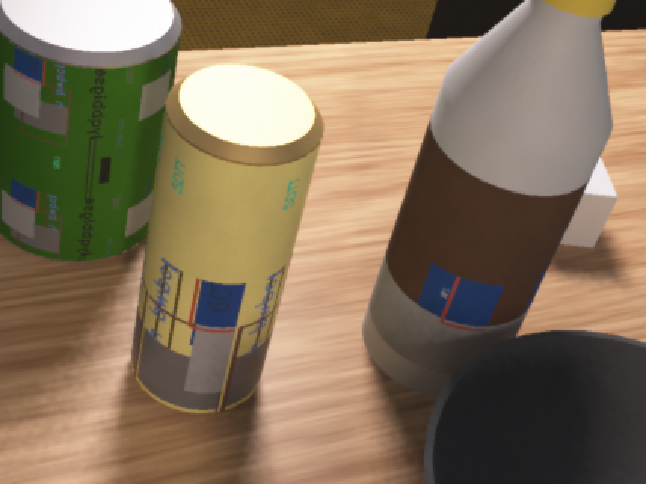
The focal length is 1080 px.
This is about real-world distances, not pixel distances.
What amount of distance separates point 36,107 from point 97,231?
0.066 meters

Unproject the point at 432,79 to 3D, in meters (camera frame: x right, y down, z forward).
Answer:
(0.066, -0.098, 0.650)

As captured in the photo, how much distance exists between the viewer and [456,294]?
16.62 inches

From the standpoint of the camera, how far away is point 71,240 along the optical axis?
0.461 metres

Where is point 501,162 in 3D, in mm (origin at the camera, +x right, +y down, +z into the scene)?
(63, -28, 380)

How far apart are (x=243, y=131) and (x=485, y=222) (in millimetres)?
103

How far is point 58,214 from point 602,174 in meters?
0.271

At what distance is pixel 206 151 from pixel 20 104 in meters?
0.115

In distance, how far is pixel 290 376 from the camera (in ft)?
1.487

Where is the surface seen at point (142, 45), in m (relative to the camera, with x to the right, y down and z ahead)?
(-0.069, -0.075, 0.414)

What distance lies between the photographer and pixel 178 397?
0.418 m

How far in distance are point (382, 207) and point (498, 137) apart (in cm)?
17.8

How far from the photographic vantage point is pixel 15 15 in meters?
0.411

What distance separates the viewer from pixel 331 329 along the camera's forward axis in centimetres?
47.8

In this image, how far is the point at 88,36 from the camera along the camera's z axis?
1.347 ft

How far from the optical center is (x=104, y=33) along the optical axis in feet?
1.359

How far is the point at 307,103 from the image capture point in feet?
1.199
